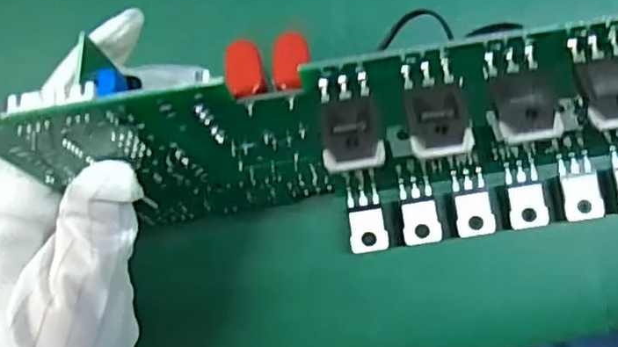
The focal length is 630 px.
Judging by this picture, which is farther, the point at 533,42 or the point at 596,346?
the point at 596,346

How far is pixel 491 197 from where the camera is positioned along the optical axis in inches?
10.51

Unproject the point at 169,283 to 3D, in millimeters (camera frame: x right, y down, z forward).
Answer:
(-62, 49, 288)

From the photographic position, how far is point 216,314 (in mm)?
289

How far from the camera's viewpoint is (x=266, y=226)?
0.939 feet

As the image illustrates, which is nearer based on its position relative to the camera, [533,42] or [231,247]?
[533,42]

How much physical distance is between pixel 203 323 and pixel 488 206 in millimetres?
136

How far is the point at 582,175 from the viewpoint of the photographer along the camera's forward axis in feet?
0.865

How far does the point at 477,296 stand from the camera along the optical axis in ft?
0.905

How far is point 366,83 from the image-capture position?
0.564ft

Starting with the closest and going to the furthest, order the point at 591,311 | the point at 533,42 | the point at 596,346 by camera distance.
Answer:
the point at 533,42, the point at 591,311, the point at 596,346

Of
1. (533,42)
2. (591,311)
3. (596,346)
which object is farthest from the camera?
(596,346)

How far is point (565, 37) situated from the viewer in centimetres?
16.8

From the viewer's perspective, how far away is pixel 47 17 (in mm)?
295

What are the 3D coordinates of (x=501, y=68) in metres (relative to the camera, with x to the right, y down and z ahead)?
(0.053, -0.029, 0.169)

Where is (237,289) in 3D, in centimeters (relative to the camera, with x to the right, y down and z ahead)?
(-3.1, 5.2, 28.8)

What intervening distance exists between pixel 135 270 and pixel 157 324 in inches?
1.03

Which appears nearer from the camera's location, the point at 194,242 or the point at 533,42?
the point at 533,42

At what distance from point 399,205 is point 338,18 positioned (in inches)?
3.61

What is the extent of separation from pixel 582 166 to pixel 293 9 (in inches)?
5.78

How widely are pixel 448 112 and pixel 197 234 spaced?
159 mm

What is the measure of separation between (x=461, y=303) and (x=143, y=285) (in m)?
0.141

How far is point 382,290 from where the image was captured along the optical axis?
0.280 meters
